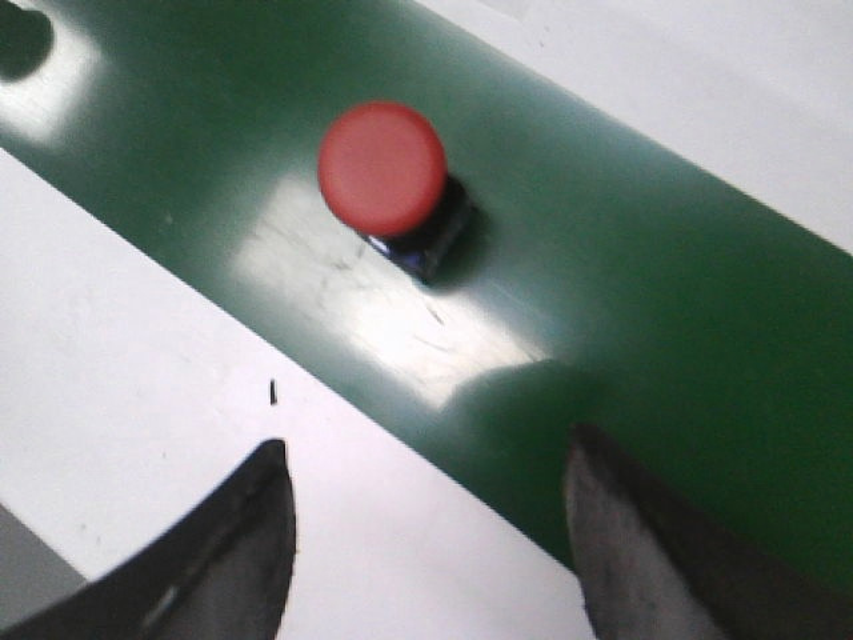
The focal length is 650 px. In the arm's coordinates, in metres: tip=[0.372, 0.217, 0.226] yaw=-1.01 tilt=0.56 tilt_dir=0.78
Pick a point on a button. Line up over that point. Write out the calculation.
Button: at (383, 160)
Spot straight below the gripper: (485, 453)
Gap right in the picture ≈ -0.013 m
Gap up in the picture ≈ 0.068 m
Picture right, in the arm's axes = (cos(yaw), sin(yaw)) = (cos(-1.01), sin(-1.01)) = (0.532, -0.847)
Picture up, in the arm's axes = (-sin(yaw), cos(yaw)) = (0.847, 0.532)
Move = gap right * picture right + gap up * picture up = -0.013 * (0.532, -0.847) + 0.068 * (0.847, 0.532) = (0.051, 0.047) m
Target = tip + move = (0.372, 0.217) + (0.051, 0.047) = (0.423, 0.264) m
Distance to move = sqrt(0.051^2 + 0.047^2) = 0.069 m
Lined up already (within 0.02 m)? 0.069 >= 0.02, so no
